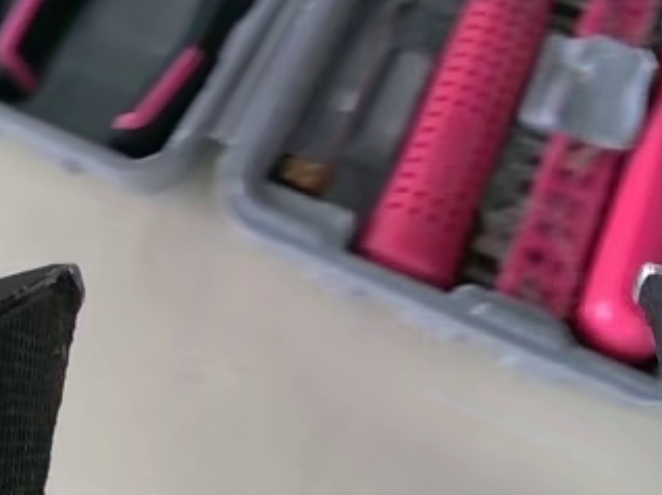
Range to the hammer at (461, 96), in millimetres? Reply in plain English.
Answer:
The hammer at (461, 96) appears at a camera distance of 209 mm.
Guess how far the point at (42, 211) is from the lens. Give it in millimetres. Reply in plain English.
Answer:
The depth at the point at (42, 211) is 206 mm.
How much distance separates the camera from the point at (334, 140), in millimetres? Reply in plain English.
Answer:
By my estimate, the point at (334, 140) is 207 mm from the camera.
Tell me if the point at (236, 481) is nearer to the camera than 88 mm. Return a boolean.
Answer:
false
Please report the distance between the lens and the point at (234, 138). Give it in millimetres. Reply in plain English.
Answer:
The point at (234, 138) sits 196 mm from the camera.
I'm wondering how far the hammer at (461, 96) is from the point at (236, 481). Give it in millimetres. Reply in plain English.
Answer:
As the crow flies, the point at (236, 481) to the hammer at (461, 96) is 109 mm.
